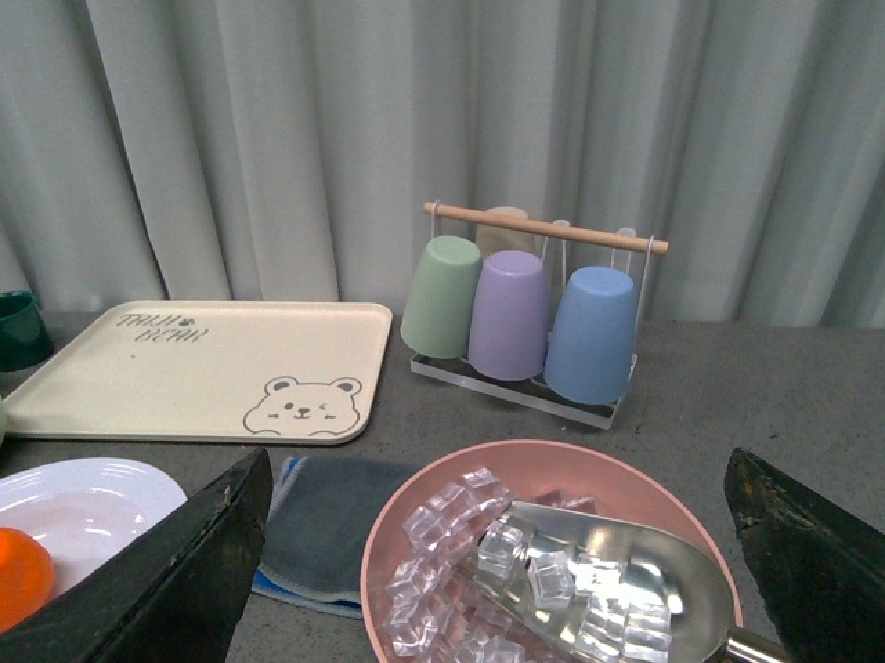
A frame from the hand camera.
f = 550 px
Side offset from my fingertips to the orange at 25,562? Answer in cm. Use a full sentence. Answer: The lateral move that lines the hand up with the orange at 25,562 is 28.6 centimetres left.
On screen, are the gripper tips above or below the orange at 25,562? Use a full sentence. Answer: The gripper tips appear above the orange at 25,562 in the photo.
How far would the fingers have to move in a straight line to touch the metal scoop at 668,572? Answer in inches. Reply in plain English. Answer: Straight-line range from the fingertips to the metal scoop at 668,572: 9.8 inches.
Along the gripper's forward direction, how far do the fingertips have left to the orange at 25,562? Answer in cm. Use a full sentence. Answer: In the pointing direction, the distance still to close between the jaws and the orange at 25,562 is 16.2 centimetres.
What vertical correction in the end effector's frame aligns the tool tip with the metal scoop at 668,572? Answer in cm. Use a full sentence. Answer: For the arm to point straight at the metal scoop at 668,572, its up/down shift in gripper coordinates is 18.8 centimetres down.
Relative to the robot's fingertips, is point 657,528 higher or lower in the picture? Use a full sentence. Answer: In the picture, point 657,528 appears lower than the robot's fingertips.
